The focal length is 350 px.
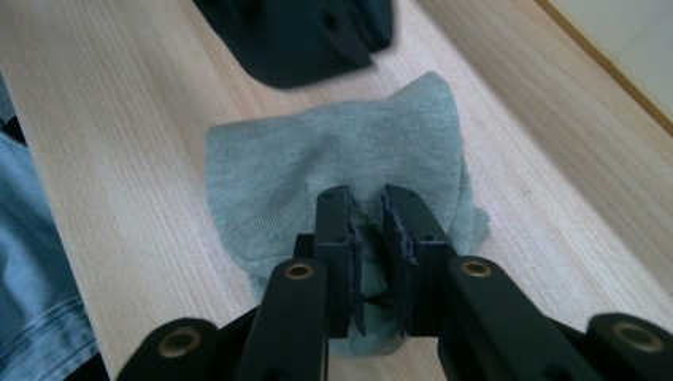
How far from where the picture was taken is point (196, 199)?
0.13 meters

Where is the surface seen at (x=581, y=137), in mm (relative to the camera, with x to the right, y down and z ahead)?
(94, -20, 131)

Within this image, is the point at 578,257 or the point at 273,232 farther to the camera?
the point at 578,257

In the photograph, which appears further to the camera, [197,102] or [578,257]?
[197,102]

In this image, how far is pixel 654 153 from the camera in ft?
0.42

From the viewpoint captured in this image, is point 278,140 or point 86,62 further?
point 86,62

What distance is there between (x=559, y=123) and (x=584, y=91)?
0.02 m

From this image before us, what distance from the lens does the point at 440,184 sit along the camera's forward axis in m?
0.09

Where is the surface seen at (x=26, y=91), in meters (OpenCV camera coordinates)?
(-0.134, -0.043, 0.148)

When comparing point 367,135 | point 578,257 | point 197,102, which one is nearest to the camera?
point 367,135

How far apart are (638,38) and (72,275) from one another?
0.25 m

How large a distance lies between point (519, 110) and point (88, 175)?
17.3cm

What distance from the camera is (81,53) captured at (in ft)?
0.50

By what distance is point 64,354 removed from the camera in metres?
0.14

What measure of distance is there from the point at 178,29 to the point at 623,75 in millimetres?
187

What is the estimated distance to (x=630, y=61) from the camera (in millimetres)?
127

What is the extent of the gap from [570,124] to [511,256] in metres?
0.06

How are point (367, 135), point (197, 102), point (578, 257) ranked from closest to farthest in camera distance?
point (367, 135) → point (578, 257) → point (197, 102)

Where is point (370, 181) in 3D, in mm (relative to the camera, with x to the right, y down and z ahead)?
(9, -2, 93)

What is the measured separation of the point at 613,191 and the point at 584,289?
0.126 ft

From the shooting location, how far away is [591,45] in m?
0.14

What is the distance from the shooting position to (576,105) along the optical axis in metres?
0.14

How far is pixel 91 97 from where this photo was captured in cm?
14.6
